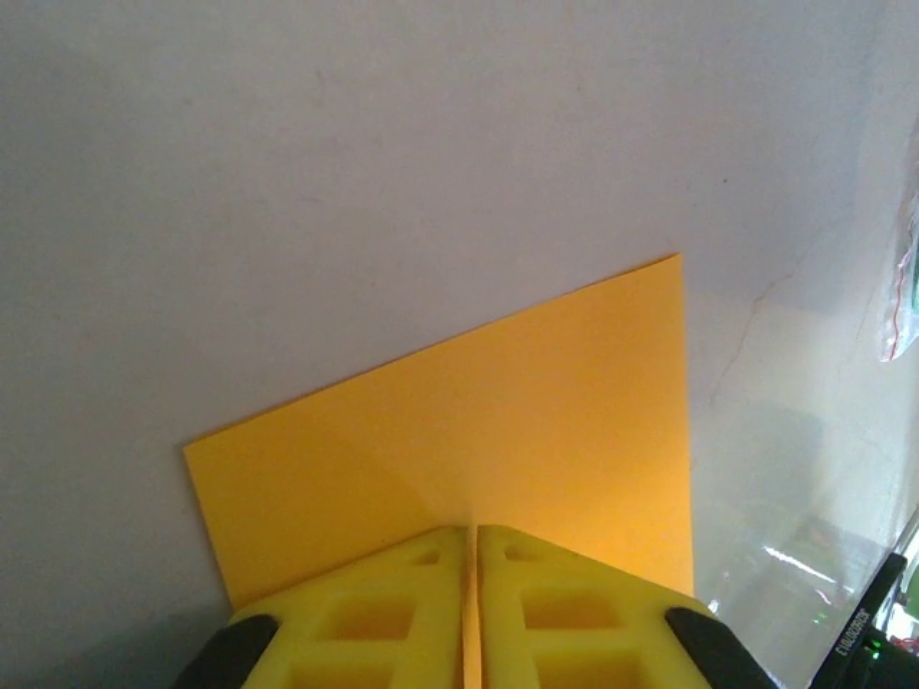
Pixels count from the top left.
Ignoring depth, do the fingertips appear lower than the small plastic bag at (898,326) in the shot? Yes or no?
yes
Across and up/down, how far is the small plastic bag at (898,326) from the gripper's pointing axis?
right: 191 millimeters and down: 28 millimeters
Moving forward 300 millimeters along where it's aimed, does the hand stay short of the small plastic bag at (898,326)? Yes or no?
no
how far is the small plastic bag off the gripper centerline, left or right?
right: 191 millimeters
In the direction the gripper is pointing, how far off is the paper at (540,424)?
15 millimeters
